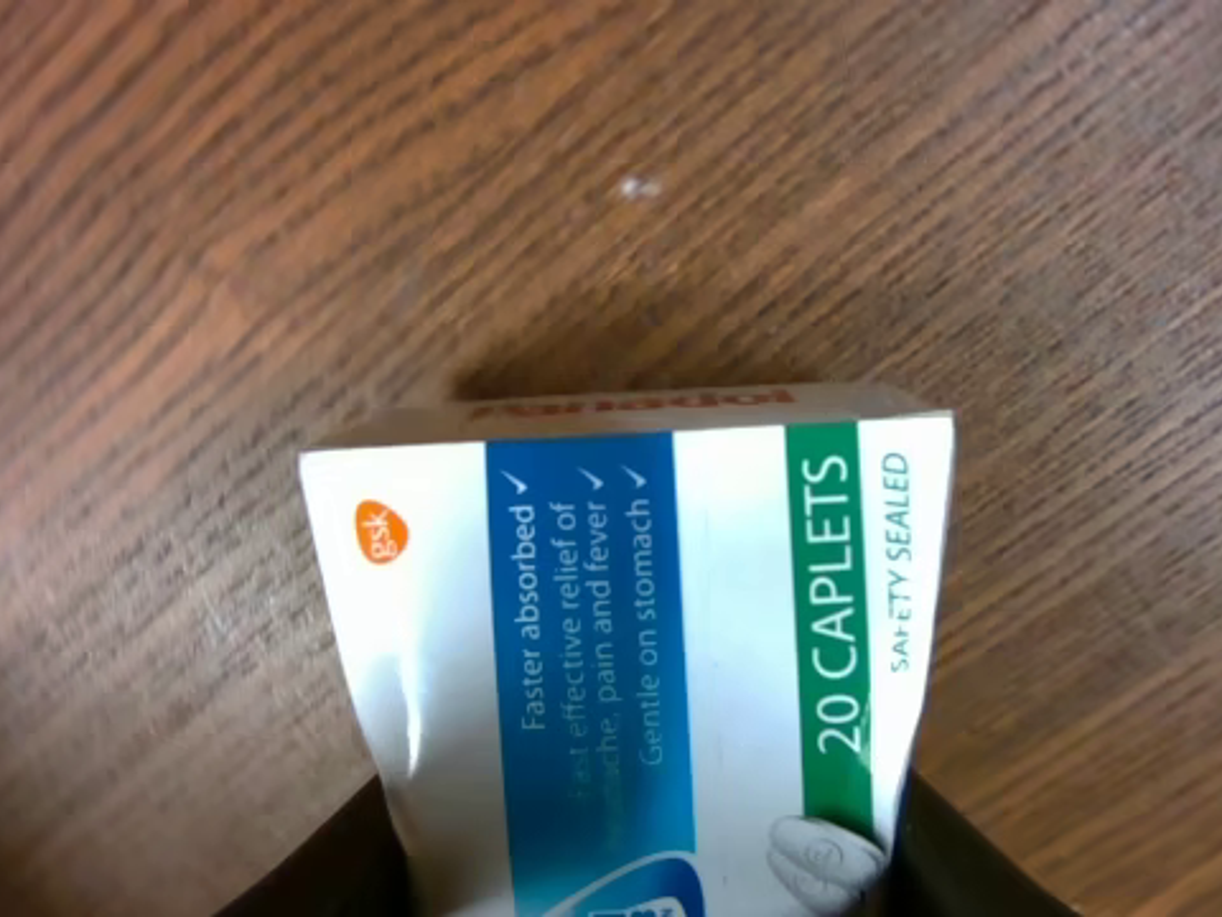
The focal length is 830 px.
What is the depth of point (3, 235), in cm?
8.9
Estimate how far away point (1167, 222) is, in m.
0.089
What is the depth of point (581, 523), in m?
0.068
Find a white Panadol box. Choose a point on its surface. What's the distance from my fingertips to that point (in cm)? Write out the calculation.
Where the fingertips would meet: at (668, 759), depth ≈ 9.5 cm
White Panadol box: at (630, 569), depth ≈ 6.8 cm
Ahead = object depth − fingertip depth = 6.8 − 9.5 = -2.7 cm
Right of the fingertips ≈ -0.3 cm
Down from the fingertips ≈ -2.5 cm
Distance = √(ahead² + right² + down²) = √((-2.7)² + (-0.3)² + (-2.5)²) = 3.7 cm
